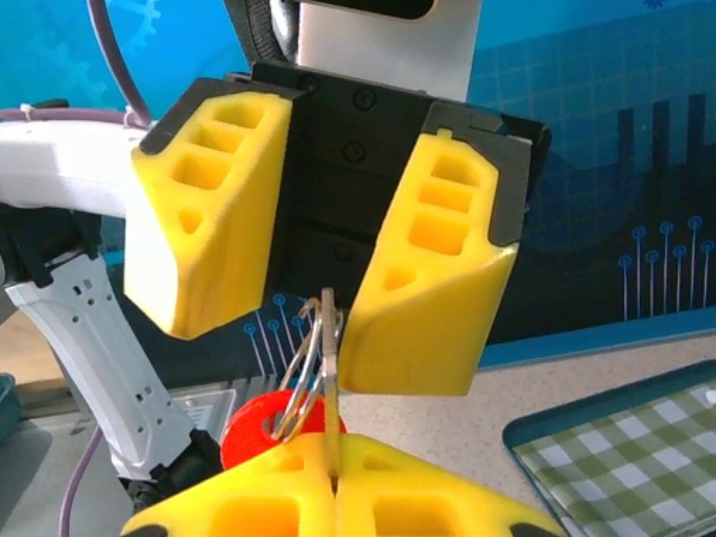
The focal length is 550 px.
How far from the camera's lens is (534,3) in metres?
0.65

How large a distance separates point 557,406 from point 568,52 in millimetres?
419

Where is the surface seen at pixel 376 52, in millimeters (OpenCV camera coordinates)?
(5, -60, 154)

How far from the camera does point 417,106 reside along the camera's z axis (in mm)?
146

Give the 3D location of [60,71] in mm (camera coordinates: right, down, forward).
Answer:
(-372, -246, 661)

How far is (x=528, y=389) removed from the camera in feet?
2.33

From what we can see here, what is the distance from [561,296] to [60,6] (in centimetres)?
75.5

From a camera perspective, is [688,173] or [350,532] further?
[688,173]

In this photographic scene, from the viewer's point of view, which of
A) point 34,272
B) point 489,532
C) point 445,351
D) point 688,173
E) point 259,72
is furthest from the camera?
point 688,173

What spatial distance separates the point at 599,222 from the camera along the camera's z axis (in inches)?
29.94

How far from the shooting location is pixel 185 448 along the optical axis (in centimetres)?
49.2

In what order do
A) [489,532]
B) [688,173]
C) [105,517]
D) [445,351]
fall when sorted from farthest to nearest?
[688,173] → [105,517] → [445,351] → [489,532]

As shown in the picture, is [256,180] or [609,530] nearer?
[256,180]

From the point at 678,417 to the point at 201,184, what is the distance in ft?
2.13

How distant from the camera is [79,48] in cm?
65.1

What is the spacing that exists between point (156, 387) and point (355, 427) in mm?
300

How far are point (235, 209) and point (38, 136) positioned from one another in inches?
11.76

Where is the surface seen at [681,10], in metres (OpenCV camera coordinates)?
(0.378, -0.302, 0.657)

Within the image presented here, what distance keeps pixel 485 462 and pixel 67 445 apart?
575mm

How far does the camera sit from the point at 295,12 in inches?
8.26

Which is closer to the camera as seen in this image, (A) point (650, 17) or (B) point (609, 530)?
(B) point (609, 530)

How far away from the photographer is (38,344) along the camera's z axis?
3.253 ft

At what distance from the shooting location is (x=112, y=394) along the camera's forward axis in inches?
17.50
